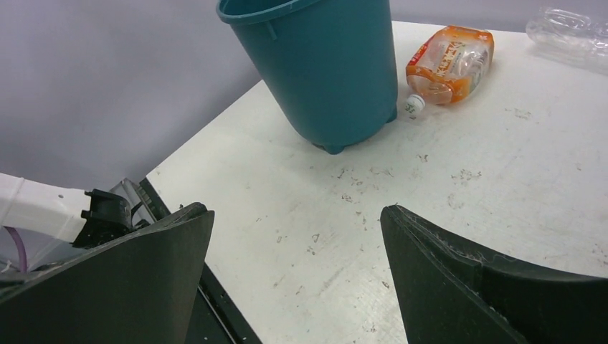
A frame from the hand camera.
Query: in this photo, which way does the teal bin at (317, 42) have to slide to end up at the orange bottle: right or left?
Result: Right.
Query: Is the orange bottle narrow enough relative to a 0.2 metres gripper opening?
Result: Yes.
